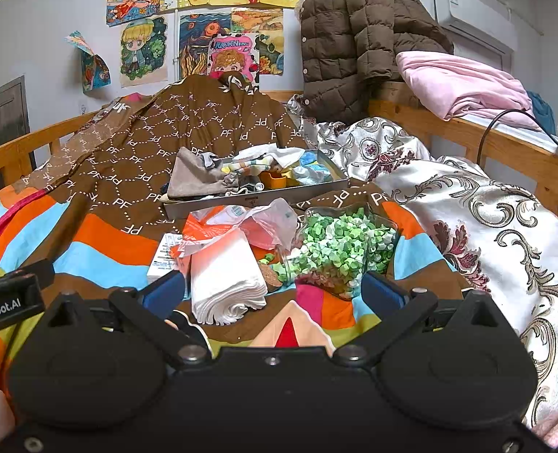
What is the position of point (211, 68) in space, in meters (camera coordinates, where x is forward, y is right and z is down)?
(1.113, -0.325, -0.759)

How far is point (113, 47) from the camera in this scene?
0.944 m

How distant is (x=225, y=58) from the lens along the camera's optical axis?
1104 mm

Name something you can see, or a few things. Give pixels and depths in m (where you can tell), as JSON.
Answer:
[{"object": "orange cup", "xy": [273, 180]}, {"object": "checked cloth", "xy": [254, 164]}, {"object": "grey metal tray", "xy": [227, 201]}, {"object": "brown puffer jacket", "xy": [352, 52]}, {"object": "orange-and-white plastic bag", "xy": [236, 223]}, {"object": "taupe drawstring pouch", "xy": [200, 179], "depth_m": 0.579}]

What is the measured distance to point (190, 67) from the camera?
1.091 metres

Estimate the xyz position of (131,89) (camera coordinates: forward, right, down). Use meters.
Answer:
(1.075, -0.736, -0.678)

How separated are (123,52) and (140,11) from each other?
0.236 meters

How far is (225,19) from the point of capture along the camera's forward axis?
1002 mm

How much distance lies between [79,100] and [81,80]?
0.368 ft

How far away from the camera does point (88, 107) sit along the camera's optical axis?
1.053 meters

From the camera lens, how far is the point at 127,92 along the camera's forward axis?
1.077 meters

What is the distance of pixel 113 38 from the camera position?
0.917 m

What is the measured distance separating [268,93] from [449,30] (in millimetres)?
1144

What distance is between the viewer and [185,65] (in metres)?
1.080
